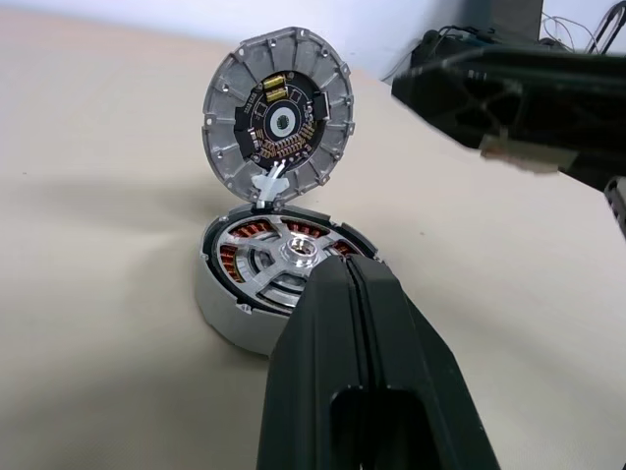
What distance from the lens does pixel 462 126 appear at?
0.114 metres

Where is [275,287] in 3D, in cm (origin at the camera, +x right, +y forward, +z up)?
(-1.6, 16.8, -2.3)

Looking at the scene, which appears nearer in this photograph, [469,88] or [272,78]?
[469,88]

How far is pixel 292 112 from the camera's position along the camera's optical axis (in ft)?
0.683

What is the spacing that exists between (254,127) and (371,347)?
157 mm

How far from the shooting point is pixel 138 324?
156mm

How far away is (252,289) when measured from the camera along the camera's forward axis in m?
0.163

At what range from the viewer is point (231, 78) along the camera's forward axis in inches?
6.89

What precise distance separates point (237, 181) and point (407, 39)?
0.973 meters

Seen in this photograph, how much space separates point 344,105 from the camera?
0.728 feet

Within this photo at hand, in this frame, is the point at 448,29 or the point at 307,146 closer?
the point at 307,146

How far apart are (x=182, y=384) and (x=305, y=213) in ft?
0.370

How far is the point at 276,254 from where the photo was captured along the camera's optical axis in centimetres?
18.4

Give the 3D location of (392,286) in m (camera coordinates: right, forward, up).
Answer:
(0.015, 0.076, -0.010)

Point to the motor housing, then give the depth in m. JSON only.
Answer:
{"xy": [273, 280], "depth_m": 0.171}

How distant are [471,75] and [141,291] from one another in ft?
0.500

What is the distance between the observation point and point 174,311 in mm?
168

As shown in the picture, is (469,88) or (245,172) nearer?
(469,88)
